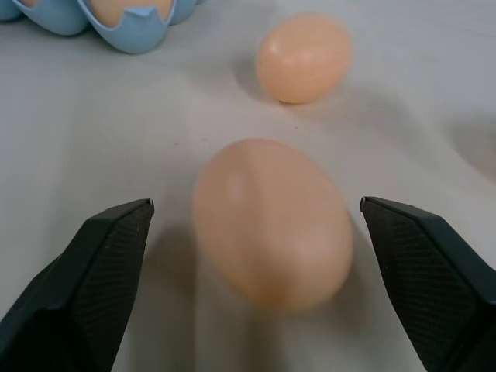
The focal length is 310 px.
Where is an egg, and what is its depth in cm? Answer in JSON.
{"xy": [271, 217], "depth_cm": 7.8}
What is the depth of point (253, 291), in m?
0.079
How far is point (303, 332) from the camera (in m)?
0.089
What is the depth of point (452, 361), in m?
0.062
